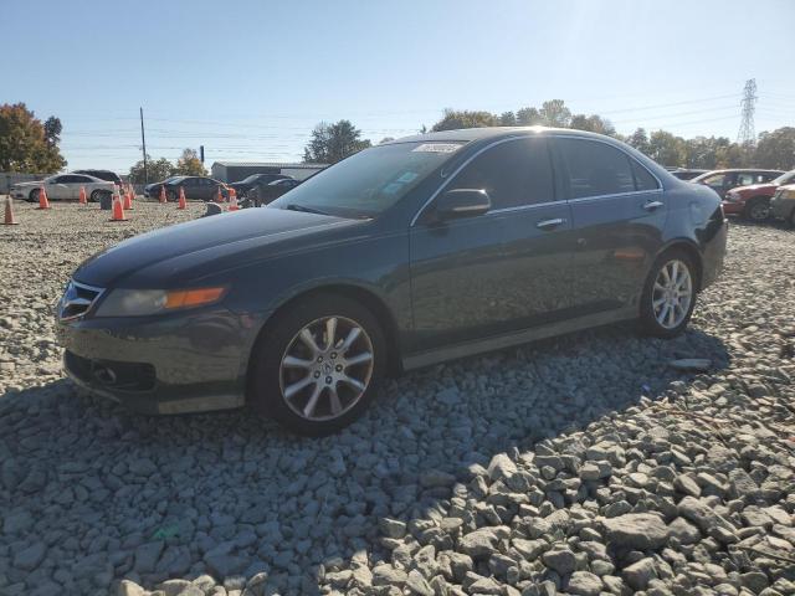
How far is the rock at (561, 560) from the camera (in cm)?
224.6
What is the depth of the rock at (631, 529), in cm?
237.8
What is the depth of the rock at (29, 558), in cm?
232.2
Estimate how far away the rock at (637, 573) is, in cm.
217.4
